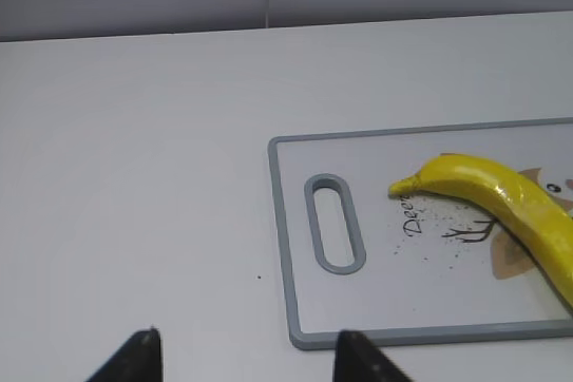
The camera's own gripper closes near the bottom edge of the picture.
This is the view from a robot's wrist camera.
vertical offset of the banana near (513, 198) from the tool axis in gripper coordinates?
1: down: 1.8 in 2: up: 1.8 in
1: down: 1.8 in
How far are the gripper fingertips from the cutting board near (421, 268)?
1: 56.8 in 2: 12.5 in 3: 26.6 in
2: 12.5 in
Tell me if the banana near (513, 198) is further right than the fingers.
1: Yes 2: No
1: Yes
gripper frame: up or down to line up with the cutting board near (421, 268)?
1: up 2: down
2: down
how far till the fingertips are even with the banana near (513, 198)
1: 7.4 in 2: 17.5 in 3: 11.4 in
3: 11.4 in
